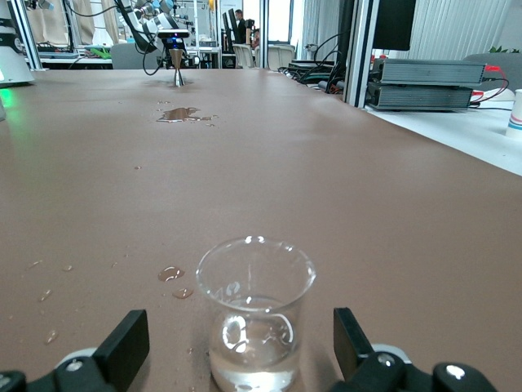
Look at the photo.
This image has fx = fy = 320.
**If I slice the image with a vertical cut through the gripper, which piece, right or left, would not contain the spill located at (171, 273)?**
Right.

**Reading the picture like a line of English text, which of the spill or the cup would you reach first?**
The spill.

